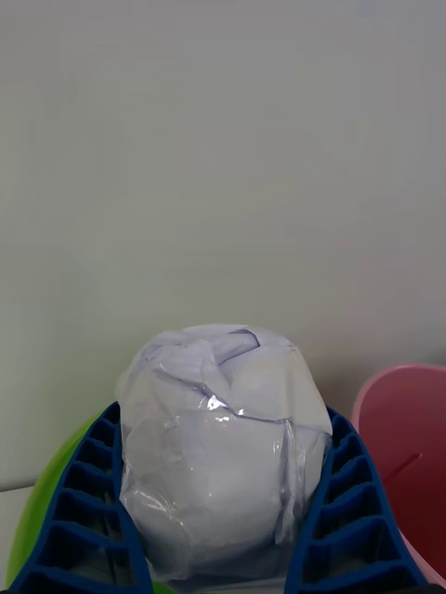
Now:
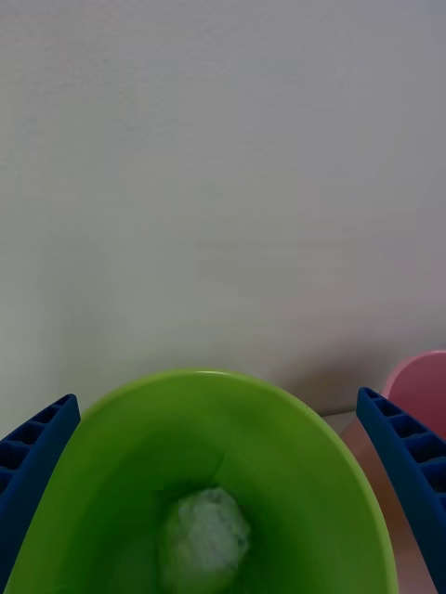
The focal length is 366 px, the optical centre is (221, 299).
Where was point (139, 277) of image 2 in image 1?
[131, 302]
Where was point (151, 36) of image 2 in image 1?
[143, 100]
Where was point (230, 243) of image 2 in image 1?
[214, 270]
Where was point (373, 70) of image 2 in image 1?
[331, 123]
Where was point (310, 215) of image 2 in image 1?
[284, 244]
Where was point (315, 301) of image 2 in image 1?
[294, 321]
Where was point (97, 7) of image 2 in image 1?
[98, 79]
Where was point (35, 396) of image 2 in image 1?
[31, 417]
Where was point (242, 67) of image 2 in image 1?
[220, 122]
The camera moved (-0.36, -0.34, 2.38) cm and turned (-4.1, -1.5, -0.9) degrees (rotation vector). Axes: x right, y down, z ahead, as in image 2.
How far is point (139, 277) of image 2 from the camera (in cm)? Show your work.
Match in image 1: (131, 302)
Lens distortion: small
With the camera's turn undone = (131, 302) rotated by (4.1, 1.5, 0.9) degrees = (141, 275)
Shift in x = 141 - 139 = 2 px, too small to triangulate
Depth by eye: about 23.2 cm
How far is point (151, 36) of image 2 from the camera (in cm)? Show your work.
Match in image 1: (143, 100)
Lens distortion: small
With the camera's turn undone = (143, 100) rotated by (4.1, 1.5, 0.9) degrees = (153, 65)
Shift in y = 65 - 36 = 29 px
Pixels from centre = 65 - 299 = -234 px
Depth = (focal length * move down - pixels from centre * move ahead) / shift = (366 * (-0.34) - (-234) * 2.38) / 29 = (-124.44 - (-556.92)) / 29 = 432.48 / 29 = 14.9 cm
